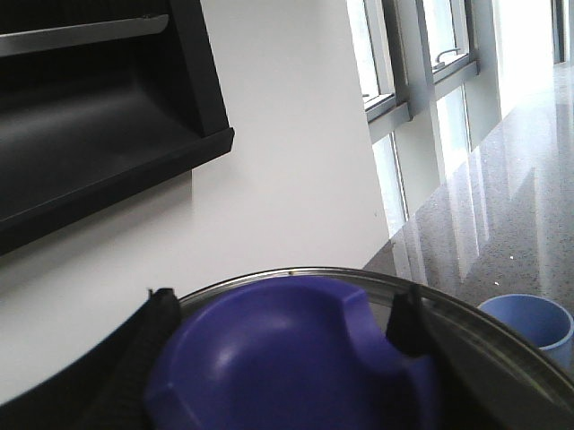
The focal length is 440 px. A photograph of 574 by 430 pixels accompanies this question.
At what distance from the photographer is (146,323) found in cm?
8.9

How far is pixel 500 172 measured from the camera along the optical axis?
3.262ft

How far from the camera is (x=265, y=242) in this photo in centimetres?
56.5

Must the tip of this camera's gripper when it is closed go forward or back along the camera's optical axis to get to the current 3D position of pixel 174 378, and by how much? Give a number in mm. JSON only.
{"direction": "back", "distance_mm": 28}

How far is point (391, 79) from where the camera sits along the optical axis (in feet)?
4.97

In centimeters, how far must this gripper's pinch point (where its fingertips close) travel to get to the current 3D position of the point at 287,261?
48.6

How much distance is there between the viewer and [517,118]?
134.9 cm

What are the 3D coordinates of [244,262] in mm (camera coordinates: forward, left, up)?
(537, 53, -80)

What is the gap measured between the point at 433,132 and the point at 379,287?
1517 mm

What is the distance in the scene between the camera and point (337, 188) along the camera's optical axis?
0.69 meters

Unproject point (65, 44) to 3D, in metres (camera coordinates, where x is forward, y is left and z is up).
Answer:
(0.307, 0.153, 0.105)

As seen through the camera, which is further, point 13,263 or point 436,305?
point 13,263

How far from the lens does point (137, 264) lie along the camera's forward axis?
42.6 cm

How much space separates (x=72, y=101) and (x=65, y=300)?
0.541 ft

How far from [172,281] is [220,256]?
6.6cm

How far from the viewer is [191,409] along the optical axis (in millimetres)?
85

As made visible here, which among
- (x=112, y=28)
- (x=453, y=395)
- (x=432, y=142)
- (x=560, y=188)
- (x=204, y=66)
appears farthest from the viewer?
(x=432, y=142)

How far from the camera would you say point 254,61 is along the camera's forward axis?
0.53 m

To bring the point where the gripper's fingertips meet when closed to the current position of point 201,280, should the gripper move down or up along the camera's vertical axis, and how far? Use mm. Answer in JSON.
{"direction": "down", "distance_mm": 59}

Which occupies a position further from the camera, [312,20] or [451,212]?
[451,212]

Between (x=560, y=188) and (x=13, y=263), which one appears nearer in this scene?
(x=13, y=263)

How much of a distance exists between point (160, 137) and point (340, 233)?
0.39m

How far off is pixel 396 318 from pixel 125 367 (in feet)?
0.20

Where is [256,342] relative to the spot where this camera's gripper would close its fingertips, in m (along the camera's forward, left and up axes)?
(-0.014, 0.007, -0.001)

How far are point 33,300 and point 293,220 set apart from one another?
1.091ft

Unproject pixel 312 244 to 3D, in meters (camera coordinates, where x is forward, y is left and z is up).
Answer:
(0.643, -0.036, -0.069)

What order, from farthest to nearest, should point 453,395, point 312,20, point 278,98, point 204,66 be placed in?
point 312,20 → point 278,98 → point 204,66 → point 453,395
